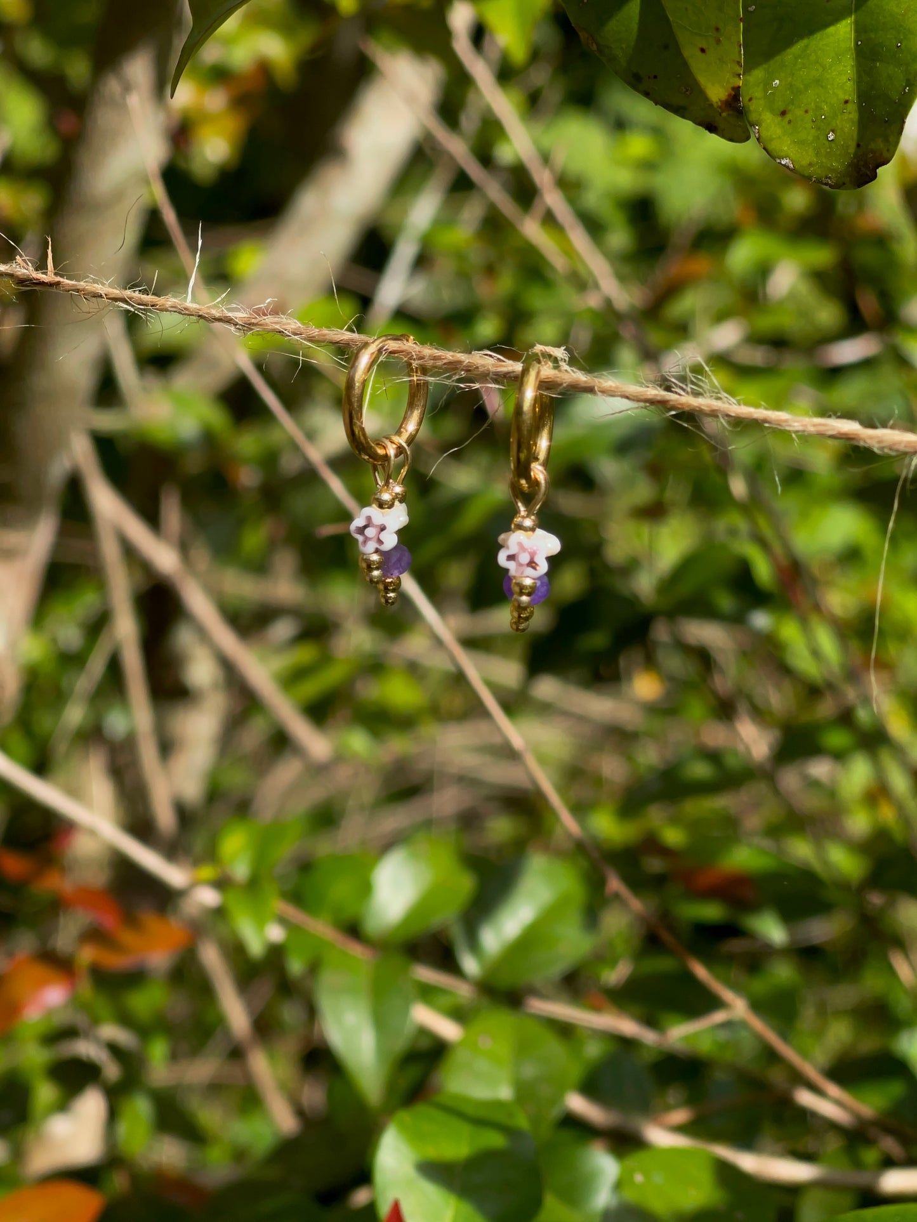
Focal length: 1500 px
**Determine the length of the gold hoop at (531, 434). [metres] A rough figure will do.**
about 0.02 metres

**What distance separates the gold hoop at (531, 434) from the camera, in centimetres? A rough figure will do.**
about 18 centimetres

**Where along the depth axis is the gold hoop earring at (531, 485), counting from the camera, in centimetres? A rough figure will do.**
about 18 centimetres

